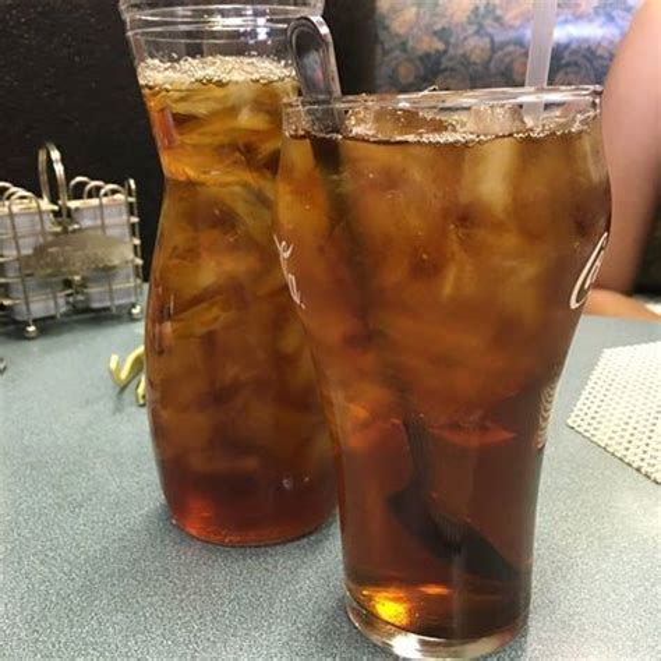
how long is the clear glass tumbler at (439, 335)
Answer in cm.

close to 15.8 centimetres

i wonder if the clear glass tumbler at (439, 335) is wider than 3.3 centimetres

yep

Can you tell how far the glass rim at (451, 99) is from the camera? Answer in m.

It's about 0.365 metres away.

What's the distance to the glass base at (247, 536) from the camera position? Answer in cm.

47.6 centimetres.

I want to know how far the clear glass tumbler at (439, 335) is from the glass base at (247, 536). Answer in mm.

Roughly 133 millimetres.

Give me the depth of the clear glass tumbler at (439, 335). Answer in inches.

Maybe 14.9 inches.

